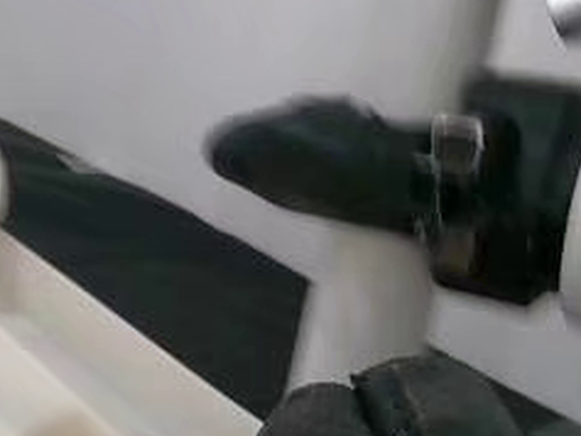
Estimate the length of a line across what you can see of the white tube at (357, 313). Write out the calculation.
Real size ≈ 3.7 cm
Edge pixels: (308, 303), (428, 328)
Size in the image = √((428 − 308)² + (328 − 303)²) = 123 px
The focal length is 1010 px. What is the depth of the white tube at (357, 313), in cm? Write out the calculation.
Distance from the camera = focal length × real size / size in the image = 1010 × 3.7 / 123 = 30.4 cm
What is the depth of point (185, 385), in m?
0.39
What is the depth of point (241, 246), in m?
0.70
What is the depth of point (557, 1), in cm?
25.0
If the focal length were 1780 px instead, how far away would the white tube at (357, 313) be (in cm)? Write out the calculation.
Distance from the camera = focal length × real size / size in the image = 1780 × 3.7 / 123 = 53.5 cm
